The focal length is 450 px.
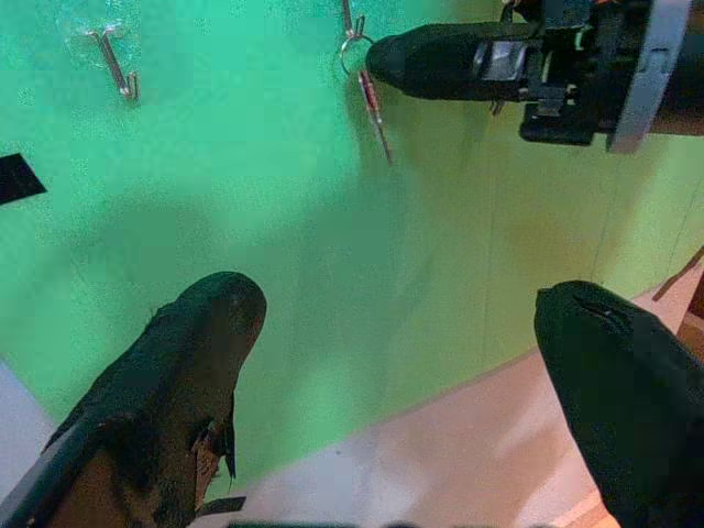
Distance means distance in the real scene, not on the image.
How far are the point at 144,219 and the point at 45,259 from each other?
0.043 m

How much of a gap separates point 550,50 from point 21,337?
0.251 metres

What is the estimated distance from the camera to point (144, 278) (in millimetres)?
215

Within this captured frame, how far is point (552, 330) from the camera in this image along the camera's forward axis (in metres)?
0.093

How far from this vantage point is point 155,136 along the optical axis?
18.7 centimetres

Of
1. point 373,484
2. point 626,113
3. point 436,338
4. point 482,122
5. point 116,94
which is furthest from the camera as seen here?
point 373,484

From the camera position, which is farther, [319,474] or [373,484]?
[373,484]

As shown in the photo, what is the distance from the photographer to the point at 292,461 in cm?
34.1

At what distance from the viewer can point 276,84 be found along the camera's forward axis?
0.198 metres

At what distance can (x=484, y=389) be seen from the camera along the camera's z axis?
0.414 metres

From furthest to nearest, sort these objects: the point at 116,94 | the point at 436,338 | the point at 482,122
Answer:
the point at 436,338 > the point at 482,122 > the point at 116,94

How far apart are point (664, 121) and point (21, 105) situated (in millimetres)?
229

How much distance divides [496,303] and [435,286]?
0.071 meters

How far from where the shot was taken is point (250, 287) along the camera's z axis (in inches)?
3.80

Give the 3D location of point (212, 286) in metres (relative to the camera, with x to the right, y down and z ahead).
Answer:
(-0.028, 0.005, 0.088)

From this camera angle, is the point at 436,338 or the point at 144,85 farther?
the point at 436,338

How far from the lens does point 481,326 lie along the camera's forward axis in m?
0.358

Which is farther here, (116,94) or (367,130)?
(367,130)

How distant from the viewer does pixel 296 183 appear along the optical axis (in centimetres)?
22.6

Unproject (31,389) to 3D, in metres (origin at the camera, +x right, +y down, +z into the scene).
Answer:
(-0.159, 0.062, 0.219)

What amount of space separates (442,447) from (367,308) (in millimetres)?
223

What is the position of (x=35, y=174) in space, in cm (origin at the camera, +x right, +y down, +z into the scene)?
(-12.5, -3.5, 17.5)

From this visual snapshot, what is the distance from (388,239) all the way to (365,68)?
0.321 ft
